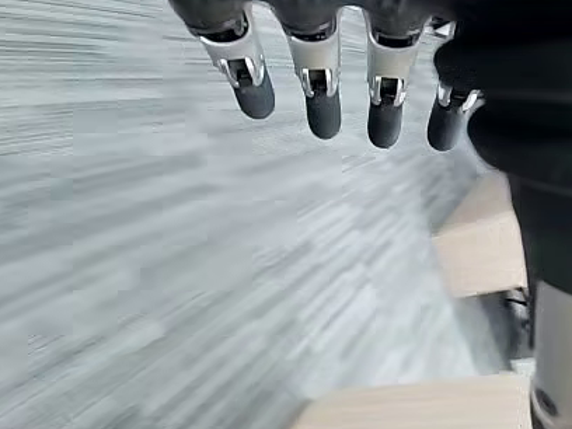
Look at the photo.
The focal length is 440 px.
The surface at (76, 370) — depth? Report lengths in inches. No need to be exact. 29 in
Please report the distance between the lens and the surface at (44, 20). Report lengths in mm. 888 mm
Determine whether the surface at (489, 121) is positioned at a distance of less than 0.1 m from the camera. yep
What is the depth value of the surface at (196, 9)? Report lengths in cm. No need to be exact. 10 cm
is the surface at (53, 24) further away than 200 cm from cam nope
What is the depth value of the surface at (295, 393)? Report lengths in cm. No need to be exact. 108 cm
